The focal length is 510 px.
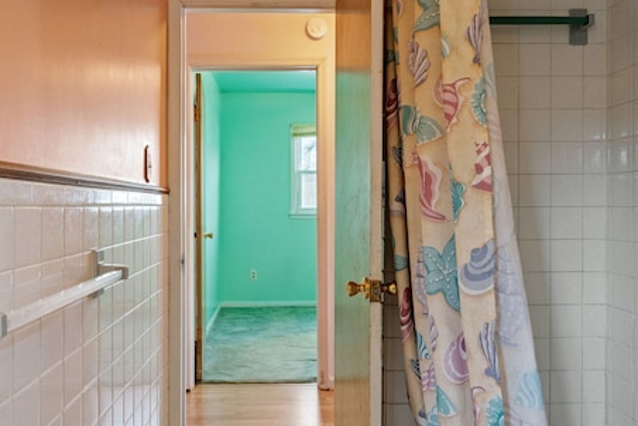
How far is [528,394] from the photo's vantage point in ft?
4.05

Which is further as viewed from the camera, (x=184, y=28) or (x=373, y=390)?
(x=184, y=28)

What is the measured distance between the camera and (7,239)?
0.79m

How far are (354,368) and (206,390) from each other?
1.74 meters

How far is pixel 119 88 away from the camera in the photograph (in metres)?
1.43

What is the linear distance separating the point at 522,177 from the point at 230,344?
3107 mm

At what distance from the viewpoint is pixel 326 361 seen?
313cm

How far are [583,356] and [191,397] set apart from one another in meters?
2.16

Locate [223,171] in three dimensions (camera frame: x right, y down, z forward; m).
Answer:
(-1.12, -0.49, 5.90)

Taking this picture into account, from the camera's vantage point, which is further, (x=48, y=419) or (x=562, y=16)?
(x=562, y=16)

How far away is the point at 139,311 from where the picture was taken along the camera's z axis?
1.61 meters

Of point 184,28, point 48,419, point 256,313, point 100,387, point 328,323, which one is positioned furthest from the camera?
point 256,313

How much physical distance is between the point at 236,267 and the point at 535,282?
4.51 m

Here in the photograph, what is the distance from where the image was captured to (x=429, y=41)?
1.30 metres

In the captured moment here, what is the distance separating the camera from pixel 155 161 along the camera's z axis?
192 centimetres

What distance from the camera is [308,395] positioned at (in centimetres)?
306

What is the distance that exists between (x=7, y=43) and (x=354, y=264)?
3.80 ft

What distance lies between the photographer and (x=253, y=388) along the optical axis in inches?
125

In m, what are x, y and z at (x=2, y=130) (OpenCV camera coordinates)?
(-0.52, -0.14, 0.81)

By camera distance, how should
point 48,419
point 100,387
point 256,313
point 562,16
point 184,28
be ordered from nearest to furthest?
point 48,419, point 100,387, point 562,16, point 184,28, point 256,313

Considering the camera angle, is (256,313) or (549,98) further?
(256,313)

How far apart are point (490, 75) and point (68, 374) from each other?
3.75 ft

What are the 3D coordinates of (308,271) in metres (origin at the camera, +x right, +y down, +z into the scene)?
(-0.13, 0.69, 6.02)
